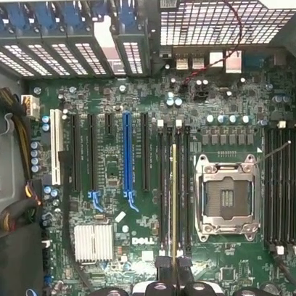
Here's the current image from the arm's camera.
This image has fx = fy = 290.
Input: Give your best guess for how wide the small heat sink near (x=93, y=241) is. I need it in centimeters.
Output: Looks like 4.5 cm.
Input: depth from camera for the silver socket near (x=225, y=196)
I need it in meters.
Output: I'd say 0.337 m.
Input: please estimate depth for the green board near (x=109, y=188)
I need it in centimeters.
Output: It's roughly 34.0 cm from the lens.
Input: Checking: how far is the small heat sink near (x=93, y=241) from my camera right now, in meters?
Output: Somewhere near 0.338 m.
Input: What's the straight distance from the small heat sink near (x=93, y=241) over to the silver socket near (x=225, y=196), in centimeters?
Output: Around 16.5 cm, point to point.
